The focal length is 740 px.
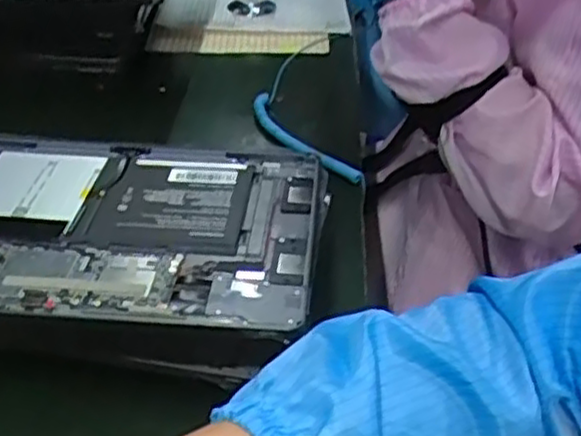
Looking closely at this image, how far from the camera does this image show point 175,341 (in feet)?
1.211

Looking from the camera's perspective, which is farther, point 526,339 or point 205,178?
point 205,178

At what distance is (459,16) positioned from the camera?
0.539 meters

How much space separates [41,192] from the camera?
0.460 m

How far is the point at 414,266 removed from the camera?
73.4cm

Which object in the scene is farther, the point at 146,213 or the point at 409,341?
the point at 146,213

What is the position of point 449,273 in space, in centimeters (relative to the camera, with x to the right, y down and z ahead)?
(15.2, 5.3, 70.6)

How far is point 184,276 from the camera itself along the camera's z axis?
392 mm

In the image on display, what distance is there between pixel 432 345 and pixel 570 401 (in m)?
0.067

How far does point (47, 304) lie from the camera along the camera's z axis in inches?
14.87

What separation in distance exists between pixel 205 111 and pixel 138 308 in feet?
1.125

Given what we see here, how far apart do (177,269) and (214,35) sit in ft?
1.477

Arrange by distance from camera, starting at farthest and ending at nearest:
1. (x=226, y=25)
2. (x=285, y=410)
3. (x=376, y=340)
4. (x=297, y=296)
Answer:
(x=226, y=25)
(x=297, y=296)
(x=376, y=340)
(x=285, y=410)

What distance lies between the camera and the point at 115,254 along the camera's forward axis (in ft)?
1.340

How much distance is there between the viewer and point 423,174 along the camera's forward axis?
721 mm

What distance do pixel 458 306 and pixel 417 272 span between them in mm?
360

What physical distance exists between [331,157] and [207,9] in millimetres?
380

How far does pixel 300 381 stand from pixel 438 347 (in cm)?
6.5

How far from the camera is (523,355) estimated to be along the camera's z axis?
1.108ft

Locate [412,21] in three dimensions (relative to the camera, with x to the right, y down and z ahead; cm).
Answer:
(8.6, -13.9, 52.2)

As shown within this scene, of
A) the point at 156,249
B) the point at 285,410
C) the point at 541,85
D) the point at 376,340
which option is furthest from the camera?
the point at 541,85

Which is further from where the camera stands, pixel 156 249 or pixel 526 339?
pixel 156 249

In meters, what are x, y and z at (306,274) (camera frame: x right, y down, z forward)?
(0.008, 0.030, 0.390)
